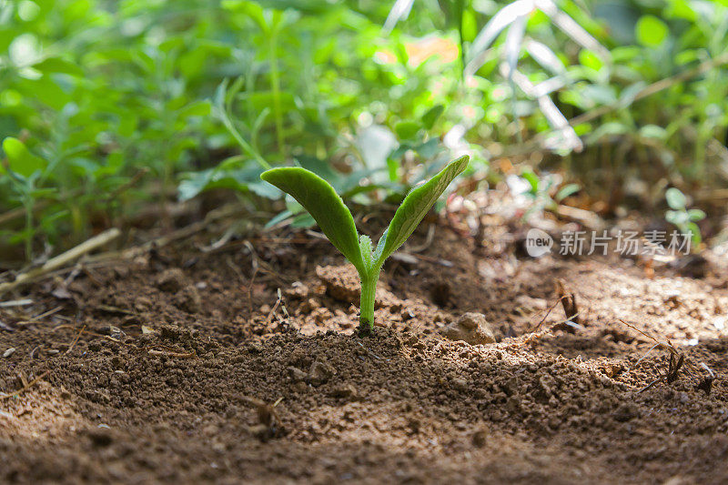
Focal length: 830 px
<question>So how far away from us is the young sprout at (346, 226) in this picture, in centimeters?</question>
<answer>From where the picture was taken, the young sprout at (346, 226) is about 22.8 cm away.</answer>
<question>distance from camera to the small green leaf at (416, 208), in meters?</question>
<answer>The small green leaf at (416, 208) sits 0.230 m from the camera.</answer>
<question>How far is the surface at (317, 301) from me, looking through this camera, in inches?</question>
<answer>The estimated depth of the surface at (317, 301) from the camera is 10.8 in.</answer>
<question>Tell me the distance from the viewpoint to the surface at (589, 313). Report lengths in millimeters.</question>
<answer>The range from the camera to the surface at (589, 313) is 281 mm.</answer>
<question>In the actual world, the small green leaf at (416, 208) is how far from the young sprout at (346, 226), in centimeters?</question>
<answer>Taking depth into account, the small green leaf at (416, 208) and the young sprout at (346, 226) are 2.0 cm apart.</answer>
